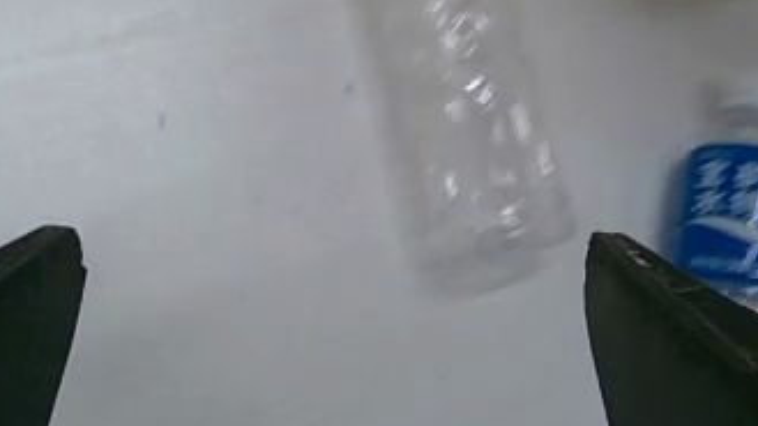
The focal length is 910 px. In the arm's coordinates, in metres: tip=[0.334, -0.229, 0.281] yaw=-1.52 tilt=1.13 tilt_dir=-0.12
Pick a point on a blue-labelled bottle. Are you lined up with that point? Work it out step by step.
Blue-labelled bottle: at (743, 233)
Spot straight below the gripper: (142, 307)
Error right in the image ≈ 0.267 m
Error up in the image ≈ 0.036 m
Image right, in the arm's axes = (cos(yaw), sin(yaw)) = (cos(-1.52), sin(-1.52)) = (0.051, -0.999)
Image up, in the arm's axes = (-sin(yaw), cos(yaw)) = (0.999, 0.051)
Move = error right × image right + error up × image up = 0.267 × (0.051, -0.999) + 0.036 × (0.999, 0.051) = (0.050, -0.265) m
Goal = tip + move = (0.334, -0.229) + (0.050, -0.265) = (0.384, -0.494) m
Length of the move = √(0.050² + (-0.265)²) = 0.270 m
Lined up (within 0.02 m)? 0.270 ≥ 0.02, so no
